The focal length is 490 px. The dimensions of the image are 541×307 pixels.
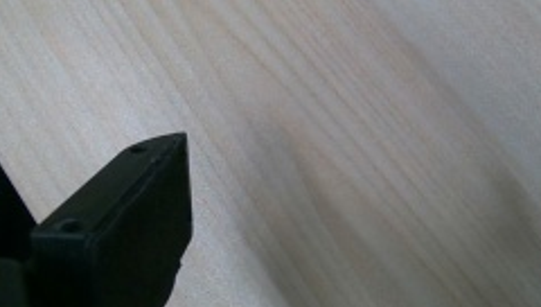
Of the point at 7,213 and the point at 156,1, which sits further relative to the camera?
the point at 7,213

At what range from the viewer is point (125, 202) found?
7.3 centimetres

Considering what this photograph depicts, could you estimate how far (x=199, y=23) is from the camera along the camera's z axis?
13.5cm

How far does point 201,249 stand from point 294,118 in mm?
40

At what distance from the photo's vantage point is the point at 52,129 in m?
0.141

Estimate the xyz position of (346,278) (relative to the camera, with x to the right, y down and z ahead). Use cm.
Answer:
(1.9, 3.0, 11.9)

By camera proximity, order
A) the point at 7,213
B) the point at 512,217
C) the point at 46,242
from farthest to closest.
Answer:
the point at 7,213
the point at 512,217
the point at 46,242

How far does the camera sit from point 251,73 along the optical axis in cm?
13.0

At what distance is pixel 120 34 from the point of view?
0.457ft

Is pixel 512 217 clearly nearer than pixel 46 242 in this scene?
No

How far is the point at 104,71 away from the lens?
139mm

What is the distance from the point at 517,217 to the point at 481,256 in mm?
13

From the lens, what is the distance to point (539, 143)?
0.368ft

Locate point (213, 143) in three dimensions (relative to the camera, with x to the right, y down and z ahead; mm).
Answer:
(-14, -3, 130)

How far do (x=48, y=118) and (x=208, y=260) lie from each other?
0.060 m

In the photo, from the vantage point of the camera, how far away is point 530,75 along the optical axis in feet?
0.374

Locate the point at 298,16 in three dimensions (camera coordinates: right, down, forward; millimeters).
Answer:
(8, -36, 129)

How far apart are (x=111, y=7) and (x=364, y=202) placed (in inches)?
3.48

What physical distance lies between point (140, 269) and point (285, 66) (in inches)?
2.72

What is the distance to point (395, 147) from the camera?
4.70 inches

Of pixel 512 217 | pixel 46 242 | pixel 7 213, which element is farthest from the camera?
pixel 7 213

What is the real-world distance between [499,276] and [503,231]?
0.011m

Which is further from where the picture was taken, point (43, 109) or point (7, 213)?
point (7, 213)
